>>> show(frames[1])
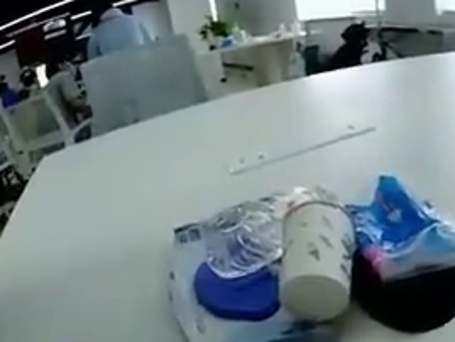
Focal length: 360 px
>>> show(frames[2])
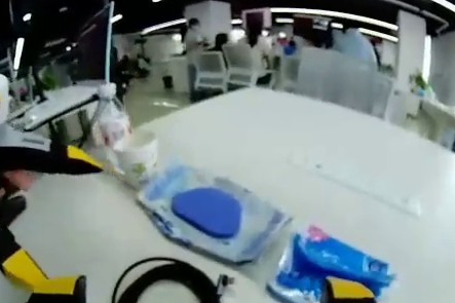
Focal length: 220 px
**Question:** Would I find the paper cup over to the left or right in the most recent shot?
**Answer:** left

